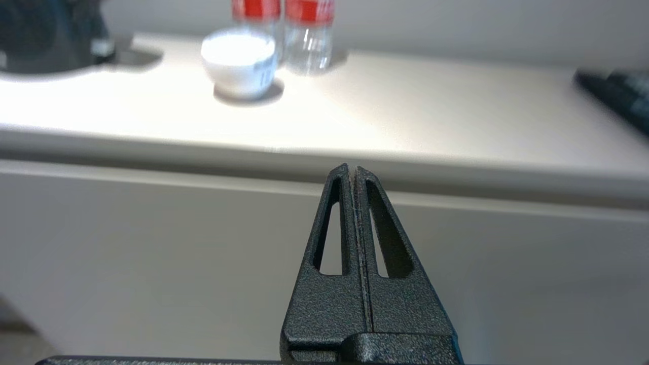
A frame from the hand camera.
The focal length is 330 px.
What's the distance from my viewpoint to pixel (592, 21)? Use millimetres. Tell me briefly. The distance between the lens and pixel (592, 21) is 491 millimeters.
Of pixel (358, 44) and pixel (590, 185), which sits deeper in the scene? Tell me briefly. Checking pixel (358, 44) against pixel (590, 185), the farther from the camera turns out to be pixel (358, 44).
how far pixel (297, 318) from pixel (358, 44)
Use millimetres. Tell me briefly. The estimated distance from pixel (358, 44) to pixel (297, 318) is 538 millimeters.
